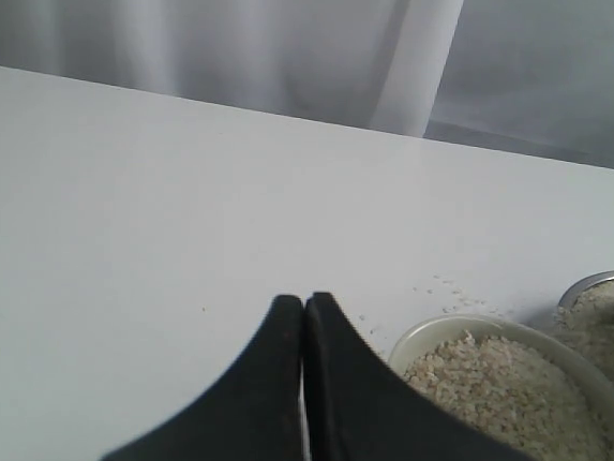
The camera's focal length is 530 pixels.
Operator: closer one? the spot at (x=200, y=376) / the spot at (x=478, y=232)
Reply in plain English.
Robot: the spot at (x=200, y=376)
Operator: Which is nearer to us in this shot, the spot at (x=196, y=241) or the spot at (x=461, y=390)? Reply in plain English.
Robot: Closer: the spot at (x=461, y=390)
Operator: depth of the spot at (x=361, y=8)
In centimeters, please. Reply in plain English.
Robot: It's roughly 62 centimetres from the lens.
